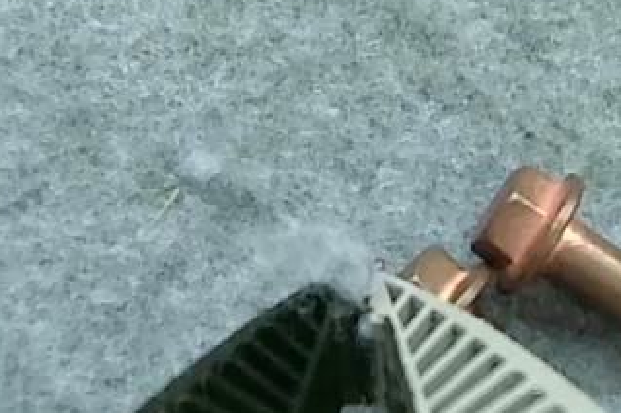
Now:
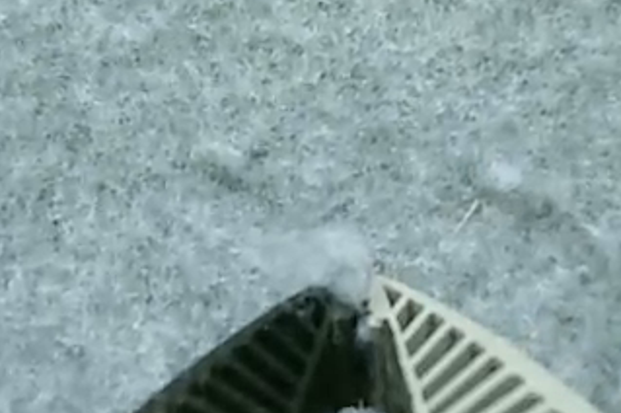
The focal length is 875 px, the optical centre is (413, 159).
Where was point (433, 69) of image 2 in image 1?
[139, 50]
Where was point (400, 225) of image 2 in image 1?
[96, 212]
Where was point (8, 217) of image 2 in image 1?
out of view
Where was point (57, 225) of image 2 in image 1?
out of view
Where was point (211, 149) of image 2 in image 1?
out of view
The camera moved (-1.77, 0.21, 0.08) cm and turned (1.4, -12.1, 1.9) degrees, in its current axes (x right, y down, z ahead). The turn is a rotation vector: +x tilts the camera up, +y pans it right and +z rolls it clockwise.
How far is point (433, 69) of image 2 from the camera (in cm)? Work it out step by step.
Match in image 1: (139, 50)
Lens distortion: small
With the camera's turn undone = (139, 50) rotated by (-1.4, 12.1, -1.9) degrees = (330, 82)
Disparity in x = 330 - 433 = -103 px
Pixels from centre = 330 - 413 = -83 px
Depth = (focal length * move right - pixels from centre * move ahead) / disparity = (875 * (-1.77) - (-83) * 0.08) / (-103) = (-1548.75 - (-6.64)) / (-103) = -1542.11 / (-103) = 15.0 cm
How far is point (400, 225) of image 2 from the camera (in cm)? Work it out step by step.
Match in image 1: (96, 212)
Lens distortion: small
With the camera's turn undone = (96, 212) rotated by (-1.4, 12.1, -1.9) degrees = (295, 237)
Disparity in x = 295 - 400 = -105 px
Pixels from centre = 295 - 413 = -118 px
Depth = (focal length * move right - pixels from centre * move ahead) / disparity = (875 * (-1.77) - (-118) * 0.08) / (-105) = (-1548.75 - (-9.44)) / (-105) = -1539.31 / (-105) = 14.7 cm
